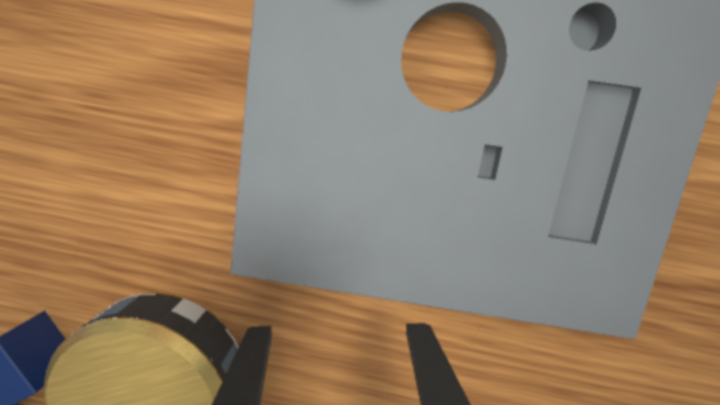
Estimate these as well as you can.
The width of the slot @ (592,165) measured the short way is 0.020 m.
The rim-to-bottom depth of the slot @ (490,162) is 0.007 m.
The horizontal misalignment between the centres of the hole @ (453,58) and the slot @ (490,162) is 0.043 m.
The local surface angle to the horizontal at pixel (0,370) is 0 deg.
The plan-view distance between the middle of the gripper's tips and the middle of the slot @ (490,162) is 0.072 m.
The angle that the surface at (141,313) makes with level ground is 88 deg.
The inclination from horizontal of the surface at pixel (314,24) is 0 deg.
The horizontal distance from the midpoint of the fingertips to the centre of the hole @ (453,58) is 0.094 m.
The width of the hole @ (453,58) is 0.040 m.
